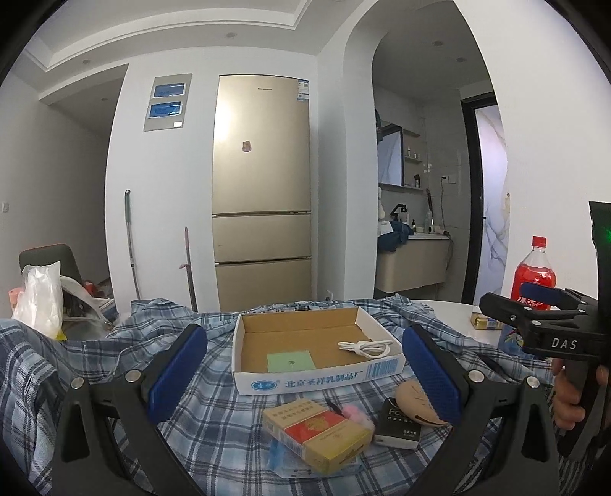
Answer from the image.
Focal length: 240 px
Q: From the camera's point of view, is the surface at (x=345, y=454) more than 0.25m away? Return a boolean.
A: False
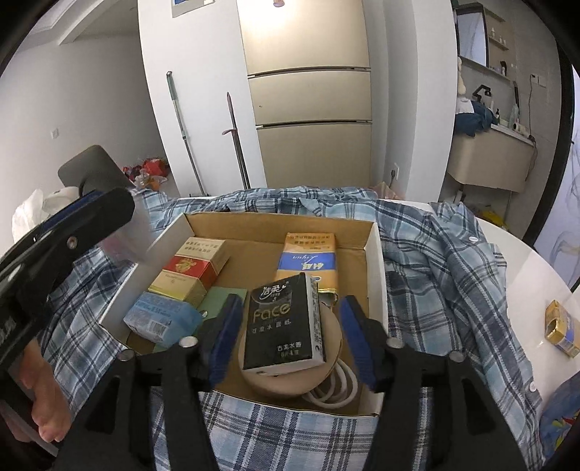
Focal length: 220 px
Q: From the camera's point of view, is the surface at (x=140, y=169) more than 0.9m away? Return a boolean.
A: True
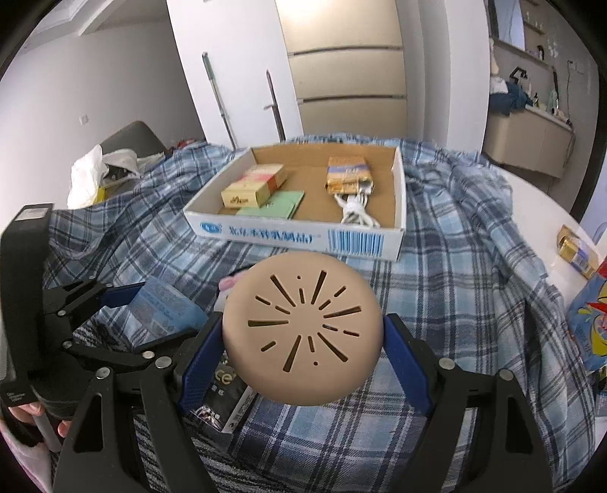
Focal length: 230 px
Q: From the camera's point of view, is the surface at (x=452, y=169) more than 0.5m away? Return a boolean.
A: False
